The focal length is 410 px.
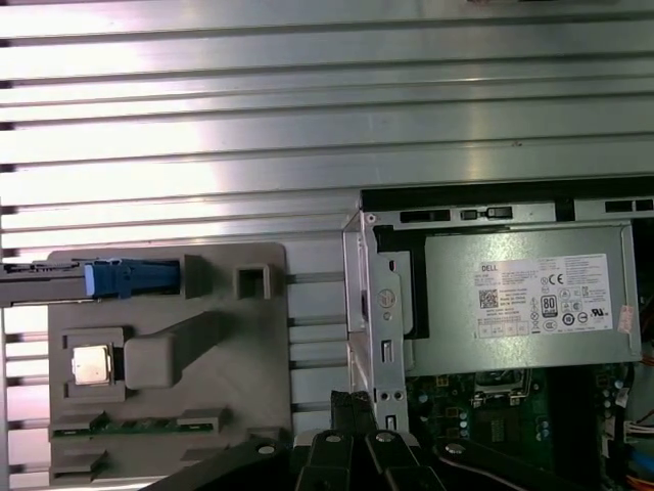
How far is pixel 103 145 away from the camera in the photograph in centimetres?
37.8

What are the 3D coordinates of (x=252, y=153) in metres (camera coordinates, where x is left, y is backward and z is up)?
(0.070, -0.381, 0.090)

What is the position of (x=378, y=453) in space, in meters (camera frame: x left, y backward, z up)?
(-0.013, -0.104, -0.053)

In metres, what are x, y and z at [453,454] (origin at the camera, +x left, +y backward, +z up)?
(-0.033, -0.106, -0.054)

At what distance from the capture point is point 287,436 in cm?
36.5

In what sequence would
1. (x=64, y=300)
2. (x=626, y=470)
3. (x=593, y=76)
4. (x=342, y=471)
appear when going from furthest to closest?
(x=593, y=76)
(x=626, y=470)
(x=64, y=300)
(x=342, y=471)

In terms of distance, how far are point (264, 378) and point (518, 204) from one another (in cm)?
26.3

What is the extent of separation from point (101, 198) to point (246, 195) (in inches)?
5.38

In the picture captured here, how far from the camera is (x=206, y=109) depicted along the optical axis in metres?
0.38

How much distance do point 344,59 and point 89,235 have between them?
0.29 meters

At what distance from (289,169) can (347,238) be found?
0.09m

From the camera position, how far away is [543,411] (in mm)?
359

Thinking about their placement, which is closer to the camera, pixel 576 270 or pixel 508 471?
pixel 508 471

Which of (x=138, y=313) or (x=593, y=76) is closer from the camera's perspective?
(x=138, y=313)

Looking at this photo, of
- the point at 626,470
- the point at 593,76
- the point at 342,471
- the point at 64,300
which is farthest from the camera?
the point at 593,76

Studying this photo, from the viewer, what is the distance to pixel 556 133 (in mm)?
387

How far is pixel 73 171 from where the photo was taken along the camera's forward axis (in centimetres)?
37.7

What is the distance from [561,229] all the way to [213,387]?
30.6cm

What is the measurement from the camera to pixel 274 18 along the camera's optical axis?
15.10 inches

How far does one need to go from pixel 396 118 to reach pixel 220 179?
0.582ft

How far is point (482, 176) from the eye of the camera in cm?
38.4

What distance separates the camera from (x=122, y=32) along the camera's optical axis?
0.38 metres

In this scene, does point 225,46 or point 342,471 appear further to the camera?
point 225,46
